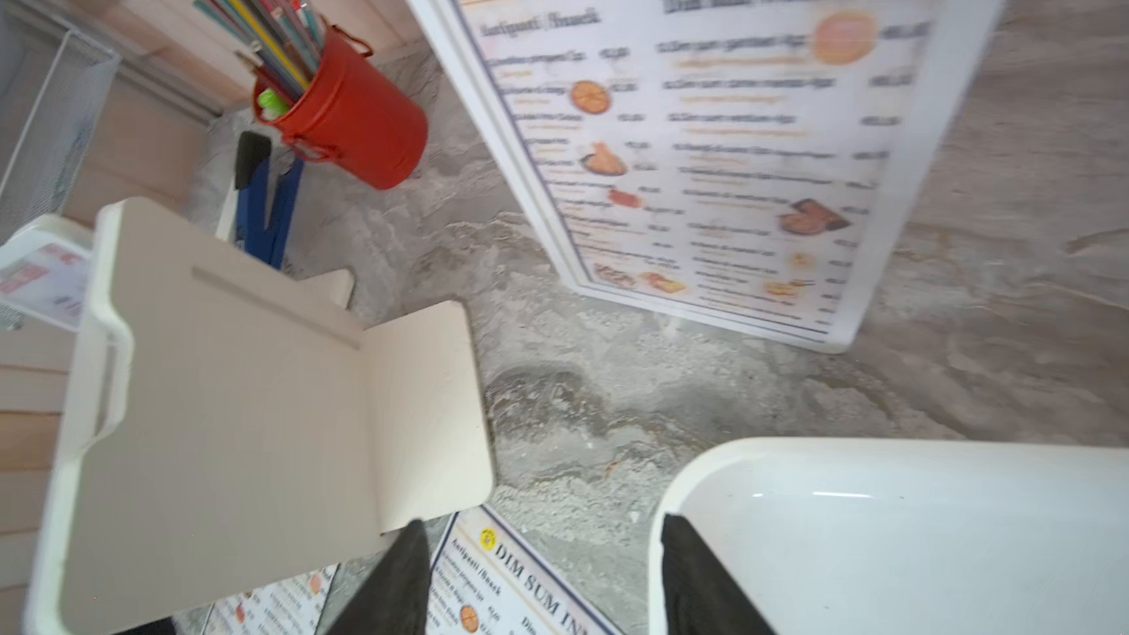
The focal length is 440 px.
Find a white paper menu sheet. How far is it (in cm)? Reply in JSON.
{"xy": [516, 633], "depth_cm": 28.2}
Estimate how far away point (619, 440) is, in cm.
28.1
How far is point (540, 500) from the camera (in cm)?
29.7
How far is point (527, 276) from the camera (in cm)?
34.6
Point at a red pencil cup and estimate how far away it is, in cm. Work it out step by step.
Location: (355, 124)
Endpoints: (310, 84), (420, 155)
Size in the image = √((420 - 310)² + (155 - 84)²) = 131 px
True size ≈ 10.9 cm
Distance from the camera = focal length × true size / size in the image = 440 × 10.9 / 131 = 36.6 cm
